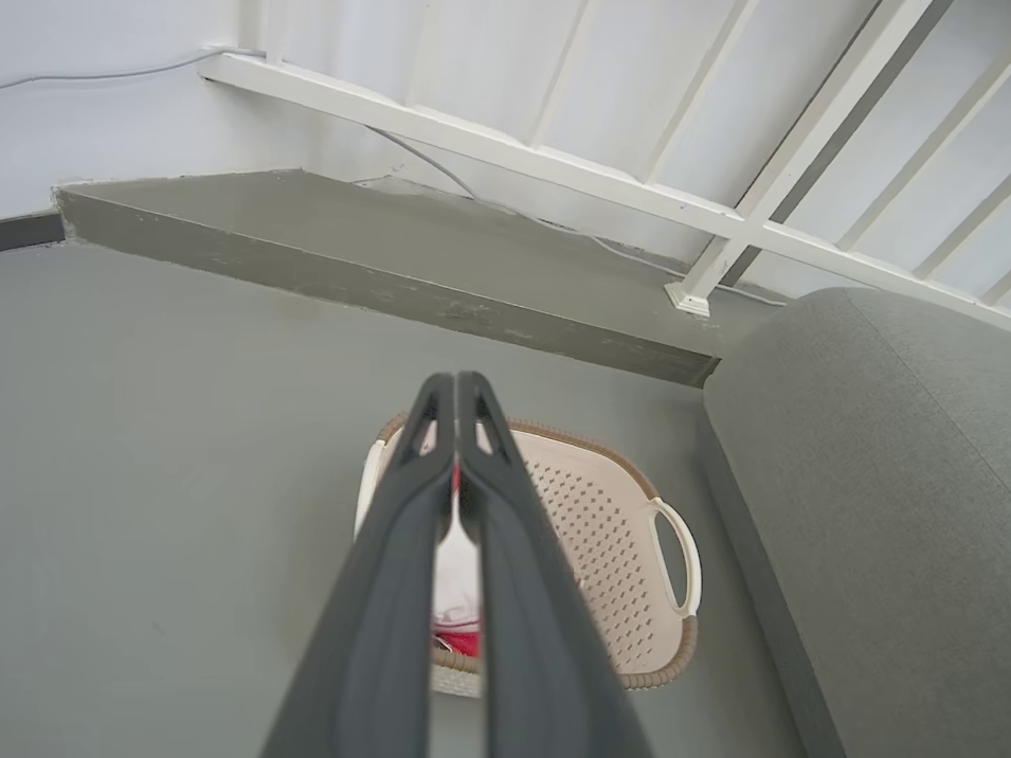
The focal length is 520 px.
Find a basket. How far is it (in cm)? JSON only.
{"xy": [600, 500], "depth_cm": 53.9}
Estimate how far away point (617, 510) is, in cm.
52.5
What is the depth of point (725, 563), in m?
0.636
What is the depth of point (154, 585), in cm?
45.0
